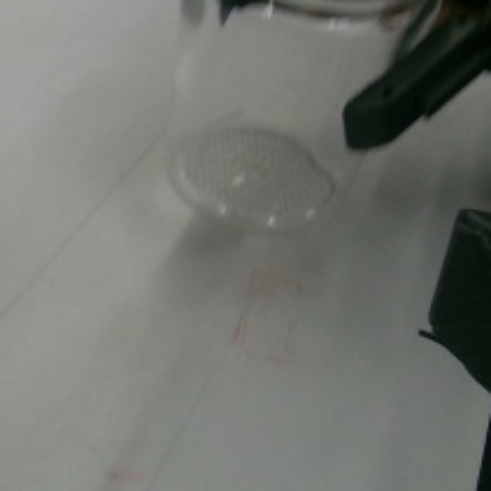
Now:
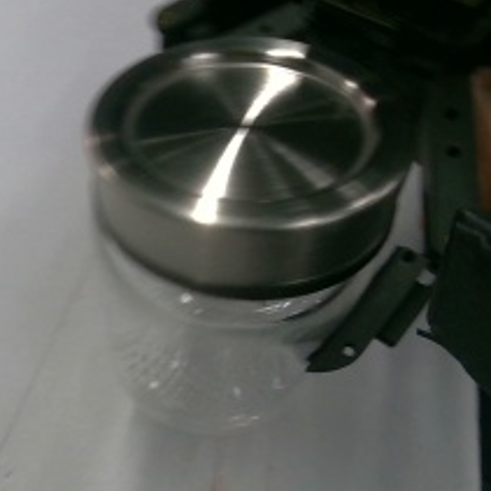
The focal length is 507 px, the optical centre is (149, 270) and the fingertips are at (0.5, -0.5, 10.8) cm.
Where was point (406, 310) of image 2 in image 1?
[444, 78]
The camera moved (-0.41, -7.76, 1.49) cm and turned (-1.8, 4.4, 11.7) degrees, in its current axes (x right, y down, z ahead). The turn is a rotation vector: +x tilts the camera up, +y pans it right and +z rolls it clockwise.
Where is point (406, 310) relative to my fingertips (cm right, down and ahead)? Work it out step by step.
In image 1: (444, 78)
Lens distortion: small
Without the rotation = (444, 78) rotated by (1.8, -4.4, -11.7) degrees = (353, 16)
Shift in y = 16 - 310 = -294 px
Pixels from centre = 16 - 270 = -254 px
Depth = (focal length * move down - pixels from centre * move ahead) / shift = (507 * (-7.76) - (-254) * 1.49) / (-294) = (-3934.32 - (-378.46)) / (-294) = -3555.86 / (-294) = 12.1 cm
Right of the camera = (x - centre x) * depth / focal length = (406 - 149) * 12.1 / 507 = 6.1 cm
Down from the camera = (y - centre y) * depth / focal length = (310 - 270) * 12.1 / 507 = 1.0 cm
From the fingertips = (right, down, depth) - fingertips = (6.1, 1.0, 12.1) - (0.5, -0.5, 10.8) = (5.6, 1.5, 1.3) cm
Between the fingers? no
